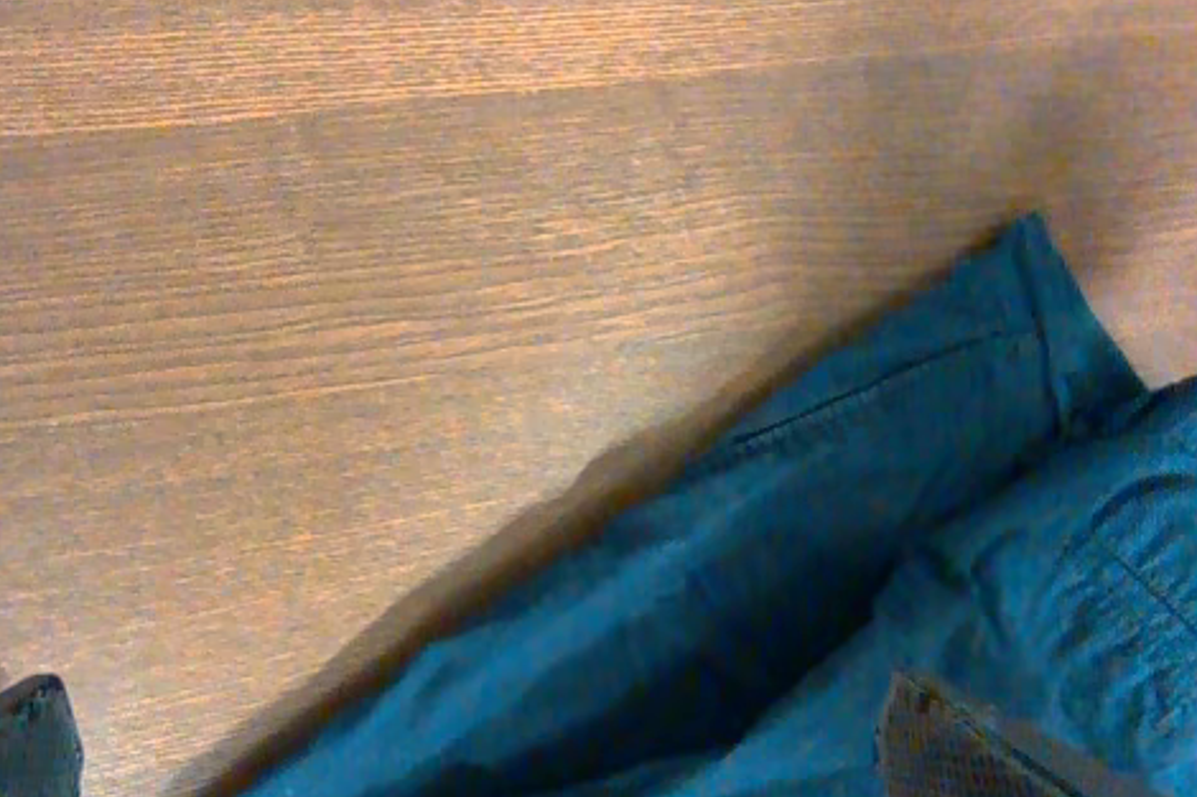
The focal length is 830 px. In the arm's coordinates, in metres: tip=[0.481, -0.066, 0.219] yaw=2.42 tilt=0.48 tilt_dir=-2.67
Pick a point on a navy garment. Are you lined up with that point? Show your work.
Navy garment: pixel (986, 520)
Where the gripper would land: (365, 505)
Error right in the picture ≈ 0.255 m
Error up in the picture ≈ -0.006 m
Picture right, in the arm's axes = (cos(yaw), sin(yaw)) = (cos(2.42), sin(2.42)) = (-0.751, 0.661)
Picture up, in the arm's axes = (-sin(yaw), cos(yaw)) = (-0.661, -0.751)
Move = error right × picture right + error up × picture up = 0.255 × (-0.751, 0.661) + (-0.006) × (-0.661, -0.751) = (-0.188, 0.173) m
New position = tip + move = (0.481, -0.066) + (-0.188, 0.173) = (0.293, 0.107) m
Length of the move = √((-0.188)² + 0.173²) = 0.255 m
Lined up (within 0.02 m)? 0.255 ≥ 0.02, so no
